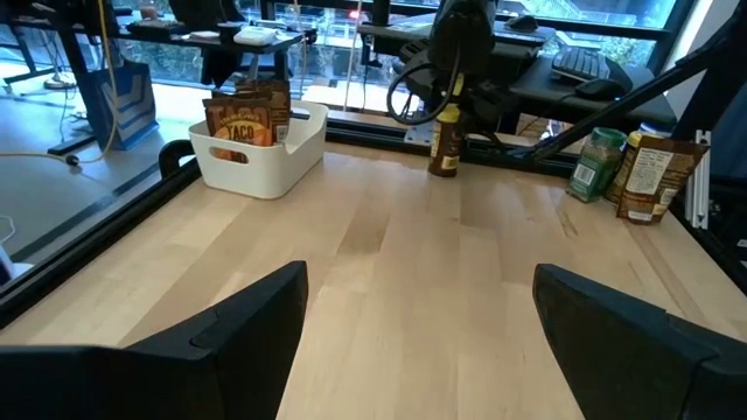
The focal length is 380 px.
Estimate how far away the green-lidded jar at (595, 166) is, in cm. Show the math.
Actual span ~ 11.1 cm
Edges: (582, 201), (611, 129)
Span in pixels = sqrt((611 - 582)**2 + (201 - 129)**2) = 78 px
Depth = focal length * actual span / span in pixels = 380 * 11.1 / 78 = 54.1 cm
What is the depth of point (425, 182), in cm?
59.7
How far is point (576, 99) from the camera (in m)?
0.857
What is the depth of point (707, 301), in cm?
41.5
